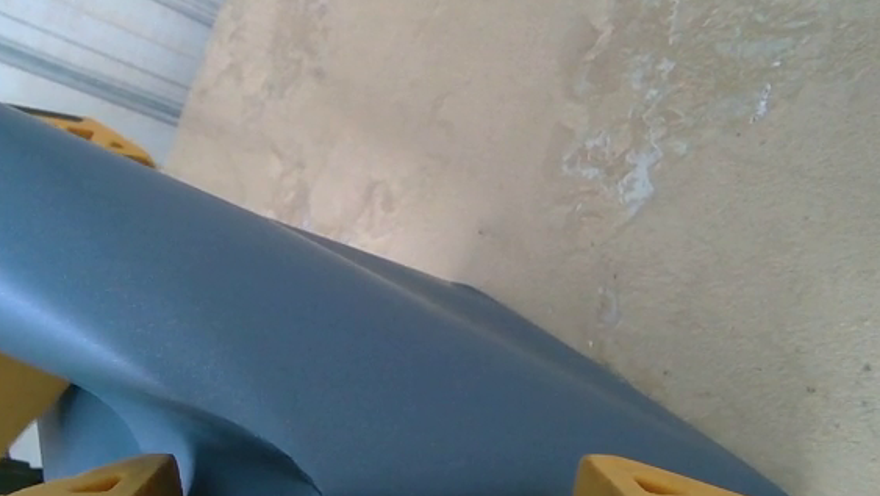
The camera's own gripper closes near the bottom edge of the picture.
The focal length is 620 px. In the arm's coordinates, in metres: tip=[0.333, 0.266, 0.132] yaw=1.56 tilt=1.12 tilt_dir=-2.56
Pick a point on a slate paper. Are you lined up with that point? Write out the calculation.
Slate paper: at (396, 360)
Going straight down, the gripper lands at: (380, 484)
Error right in the picture ≈ 0.005 m
Error up in the picture ≈ 0.018 m
Picture right, in the arm's axes = (cos(yaw), sin(yaw)) = (cos(1.56), sin(1.56)) = (0.011, 1.000)
Picture up, in the arm's axes = (-sin(yaw), cos(yaw)) = (-1.000, 0.011)
Move = error right × picture right + error up × picture up = 0.005 × (0.011, 1.000) + 0.018 × (-1.000, 0.011) = (-0.018, 0.005) m
Target = tip + move = (0.333, 0.266) + (-0.018, 0.005) = (0.315, 0.271) m
Distance to move = √((-0.018)² + 0.005²) = 0.019 m
Lined up (within 0.02 m)? 0.019 < 0.02, so yes
